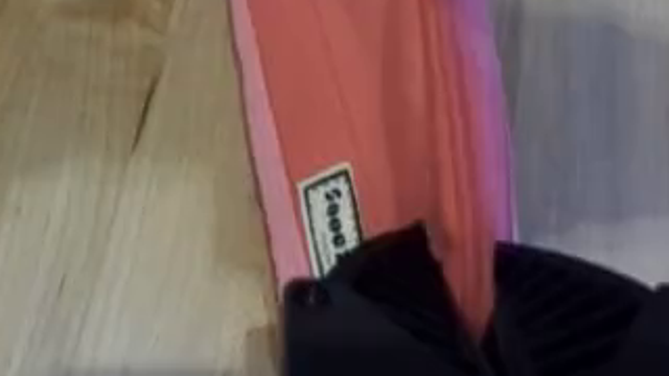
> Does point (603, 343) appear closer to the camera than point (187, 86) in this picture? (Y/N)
Y
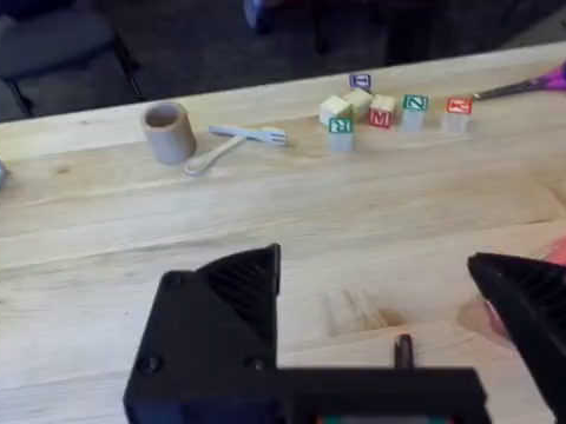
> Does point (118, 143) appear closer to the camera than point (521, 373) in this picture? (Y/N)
N
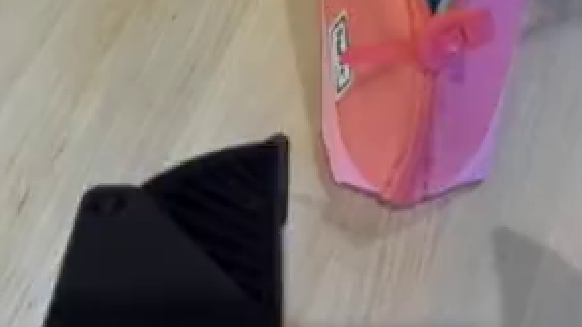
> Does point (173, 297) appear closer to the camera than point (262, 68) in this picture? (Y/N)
Y
